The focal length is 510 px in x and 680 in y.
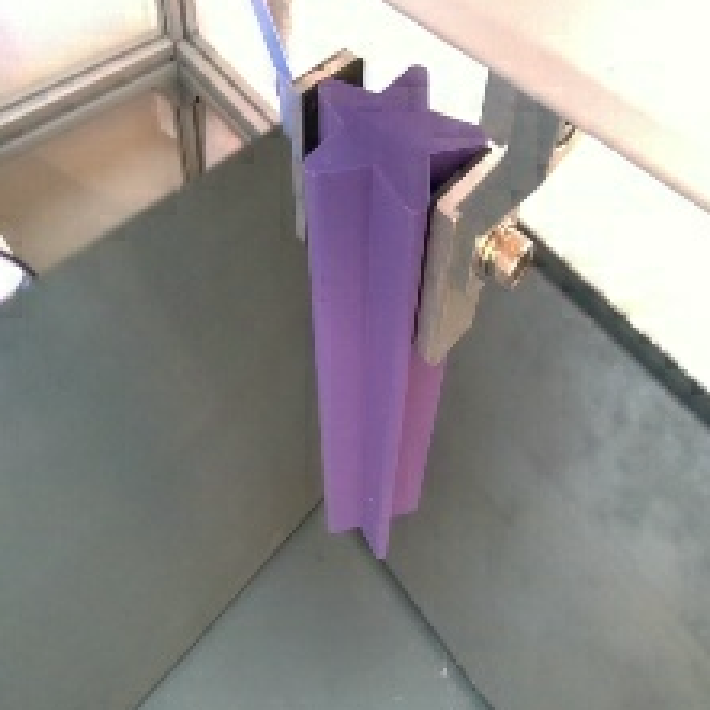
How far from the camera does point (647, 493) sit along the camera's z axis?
0.315 meters

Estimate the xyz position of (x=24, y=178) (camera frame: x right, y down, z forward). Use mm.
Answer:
(-454, -182, 682)

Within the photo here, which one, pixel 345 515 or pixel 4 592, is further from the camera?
pixel 4 592

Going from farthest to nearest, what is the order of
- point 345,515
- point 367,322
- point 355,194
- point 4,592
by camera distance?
1. point 4,592
2. point 345,515
3. point 367,322
4. point 355,194

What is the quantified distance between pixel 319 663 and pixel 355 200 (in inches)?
11.97

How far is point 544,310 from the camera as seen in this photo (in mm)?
344

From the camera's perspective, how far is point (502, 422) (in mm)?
352

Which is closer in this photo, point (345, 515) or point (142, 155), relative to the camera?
point (345, 515)

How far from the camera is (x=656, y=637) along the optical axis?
30.9 cm

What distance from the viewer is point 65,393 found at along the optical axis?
28.8 centimetres

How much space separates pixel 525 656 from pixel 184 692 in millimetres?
235

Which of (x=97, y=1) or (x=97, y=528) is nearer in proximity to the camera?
(x=97, y=528)

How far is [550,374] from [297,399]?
18.3cm

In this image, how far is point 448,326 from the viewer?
13.8cm

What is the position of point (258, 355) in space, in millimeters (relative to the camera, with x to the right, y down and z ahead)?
(-70, 0, 363)

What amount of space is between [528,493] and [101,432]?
279mm

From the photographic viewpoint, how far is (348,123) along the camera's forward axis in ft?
0.418

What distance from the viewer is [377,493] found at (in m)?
0.198

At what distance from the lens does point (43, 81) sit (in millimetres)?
636

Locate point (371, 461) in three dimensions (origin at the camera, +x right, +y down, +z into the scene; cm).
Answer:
(0.6, 3.1, 19.5)

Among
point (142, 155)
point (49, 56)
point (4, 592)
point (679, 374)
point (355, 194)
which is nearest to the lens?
point (355, 194)

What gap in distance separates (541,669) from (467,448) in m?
0.121

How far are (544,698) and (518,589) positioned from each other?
0.056m
